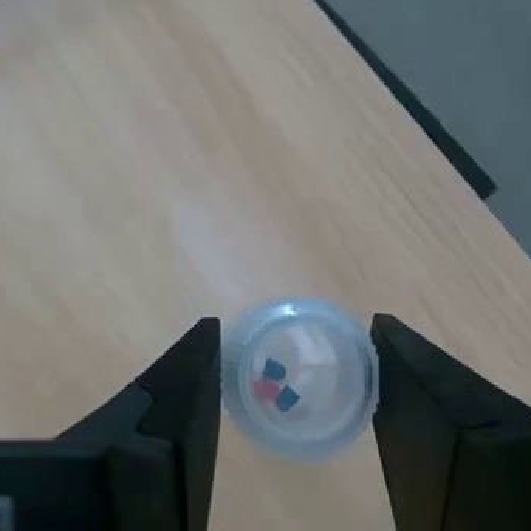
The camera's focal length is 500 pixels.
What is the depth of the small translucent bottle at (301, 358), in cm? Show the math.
Actual span ≈ 3.0 cm
Opposite edges: (301, 301), (301, 459)
Span in the image = 459 - 301 = 158 px
Distance = focal length * actual span / span in the image = 500 * 3.0 / 158 = 9.5 cm
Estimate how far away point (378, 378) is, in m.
0.088
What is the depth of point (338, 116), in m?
0.207
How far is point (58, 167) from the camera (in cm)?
19.3
